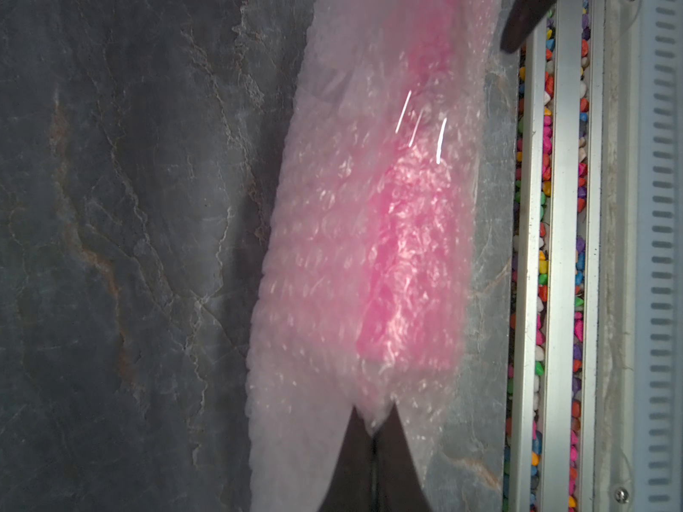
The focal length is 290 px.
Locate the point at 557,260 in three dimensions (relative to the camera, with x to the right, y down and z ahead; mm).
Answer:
(160, 3, 197)

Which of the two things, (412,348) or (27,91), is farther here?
(27,91)

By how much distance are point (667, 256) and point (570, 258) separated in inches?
3.14

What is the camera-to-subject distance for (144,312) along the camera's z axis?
18.7 centimetres

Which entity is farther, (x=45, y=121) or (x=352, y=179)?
(x=45, y=121)

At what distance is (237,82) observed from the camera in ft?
0.632

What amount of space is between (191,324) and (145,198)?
0.255 ft

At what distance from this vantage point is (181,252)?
189 millimetres

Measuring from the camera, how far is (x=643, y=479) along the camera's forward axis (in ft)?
0.624

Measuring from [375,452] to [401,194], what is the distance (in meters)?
0.065

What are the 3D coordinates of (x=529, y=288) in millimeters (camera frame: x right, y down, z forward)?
(137, 22, 197)

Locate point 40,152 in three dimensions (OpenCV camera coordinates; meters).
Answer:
(-0.178, -0.058, 0.189)

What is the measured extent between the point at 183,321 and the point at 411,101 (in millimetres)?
175

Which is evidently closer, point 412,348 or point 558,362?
point 412,348

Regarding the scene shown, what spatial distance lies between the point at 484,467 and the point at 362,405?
17.3 centimetres

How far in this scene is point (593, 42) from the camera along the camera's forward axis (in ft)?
0.668

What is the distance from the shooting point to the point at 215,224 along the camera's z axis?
190 millimetres

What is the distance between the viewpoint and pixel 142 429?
18.5 centimetres

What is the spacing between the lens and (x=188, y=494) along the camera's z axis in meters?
0.185

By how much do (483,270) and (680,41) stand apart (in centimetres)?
24.1

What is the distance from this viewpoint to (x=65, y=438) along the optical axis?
0.606 ft
